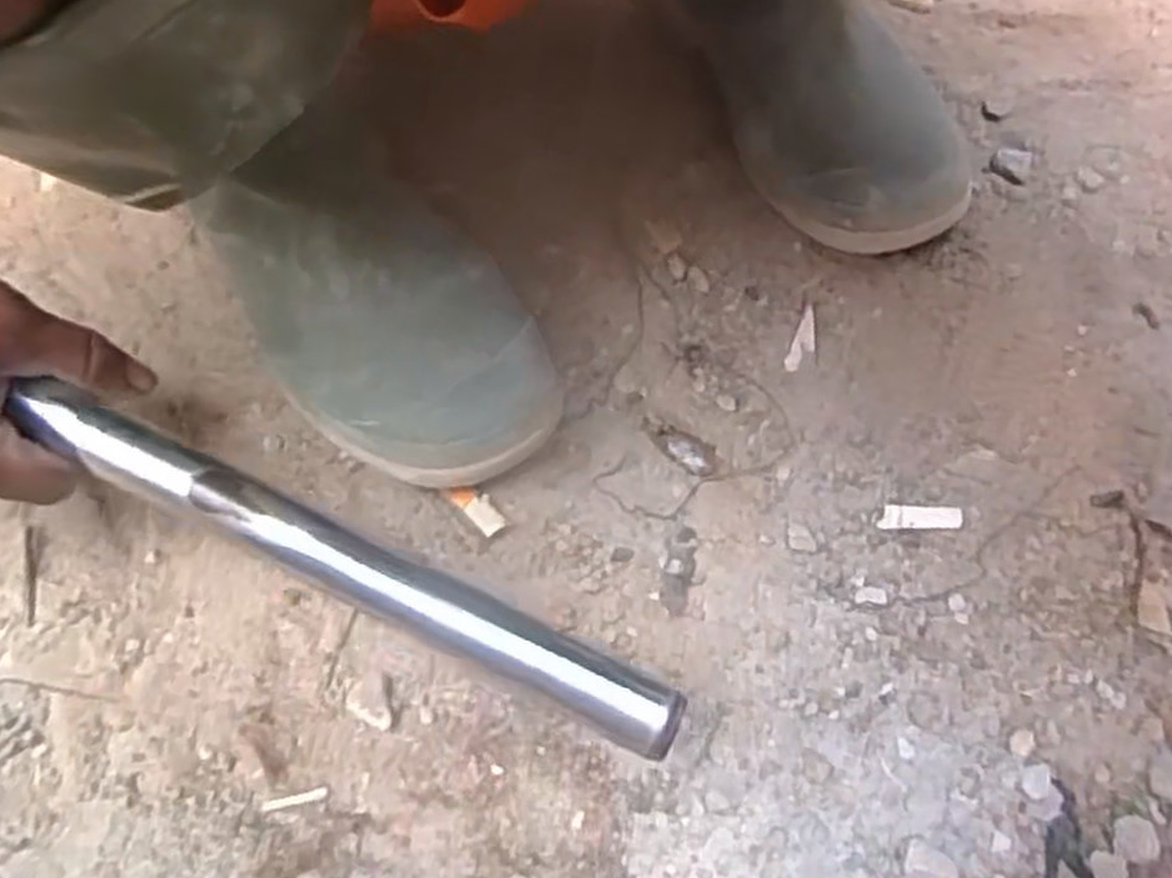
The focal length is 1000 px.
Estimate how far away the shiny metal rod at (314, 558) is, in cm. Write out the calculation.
Edge pixels: (10, 391), (679, 734)
Real size ≈ 27.1 cm
Size in the image = √((679 - 10)² + (734 - 391)²) = 752 px
Distance from the camera = focal length · real size / size in the image = 1000 · 27.1 / 752 = 36.0 cm
